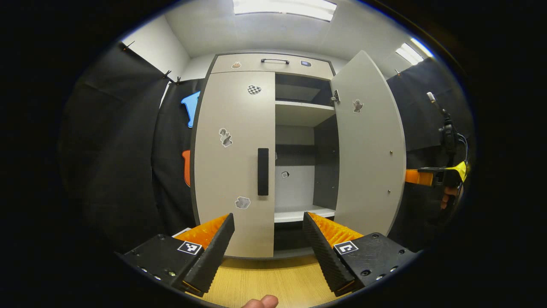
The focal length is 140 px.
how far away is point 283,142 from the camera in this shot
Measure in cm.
69.6 cm
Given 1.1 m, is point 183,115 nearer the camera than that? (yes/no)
yes
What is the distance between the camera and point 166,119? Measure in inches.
29.3 in
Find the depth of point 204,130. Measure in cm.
37.0 cm
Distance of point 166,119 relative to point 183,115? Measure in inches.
5.3 in
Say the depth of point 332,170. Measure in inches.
20.2 in
